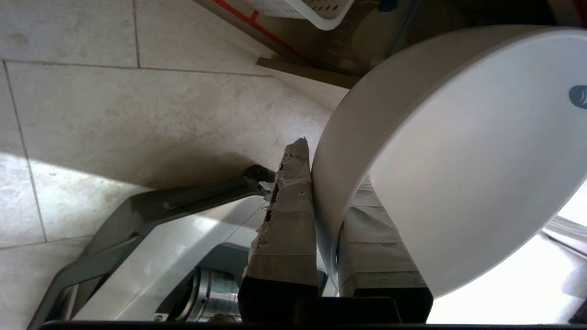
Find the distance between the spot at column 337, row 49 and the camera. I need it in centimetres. 54.8
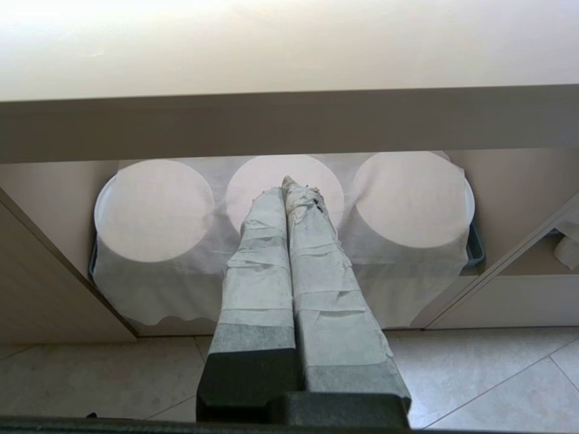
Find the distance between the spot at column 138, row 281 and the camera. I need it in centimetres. 75.3
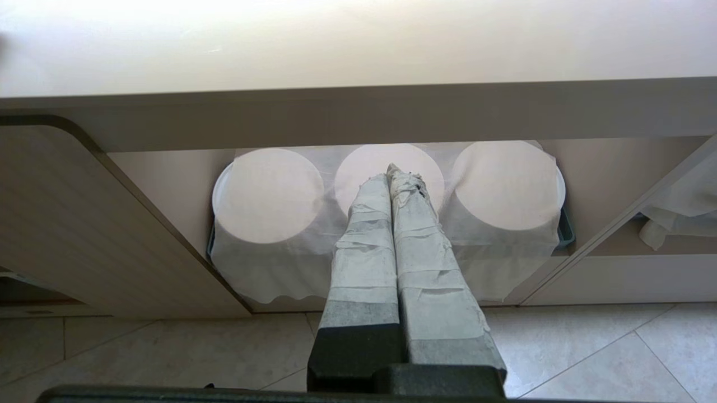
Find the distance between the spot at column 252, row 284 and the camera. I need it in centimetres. 86.1
